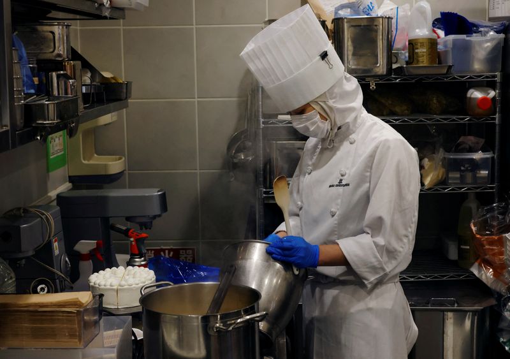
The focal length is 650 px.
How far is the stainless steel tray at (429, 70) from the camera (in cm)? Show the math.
Endpoints: (403, 70), (451, 69)
Actual span ≈ 19.4 cm
Span in pixels = √((451 − 403)² + (70 − 69)²) = 48 px
Depth = focal length × actual span ÷ span in pixels = 650 × 19.4 ÷ 48 = 262.7 cm
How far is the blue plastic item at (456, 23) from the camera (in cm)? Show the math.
Endpoints: (441, 23), (472, 23)
Actual span ≈ 13.1 cm
Span in pixels = 472 − 441 = 31 px
Depth = focal length × actual span ÷ span in pixels = 650 × 13.1 ÷ 31 = 274.7 cm
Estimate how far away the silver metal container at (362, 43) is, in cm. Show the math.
Endpoints: (362, 16), (362, 76)
Actual span ≈ 24.4 cm
Span in pixels = 76 − 16 = 60 px
Depth = focal length × actual span ÷ span in pixels = 650 × 24.4 ÷ 60 = 264.3 cm
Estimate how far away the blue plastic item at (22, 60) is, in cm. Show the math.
Endpoints: (16, 34), (30, 94)
Actual span ≈ 13.7 cm
Span in pixels = √((30 − 16)² + (94 − 34)²) = 62 px
Depth = focal length × actual span ÷ span in pixels = 650 × 13.7 ÷ 62 = 143.6 cm
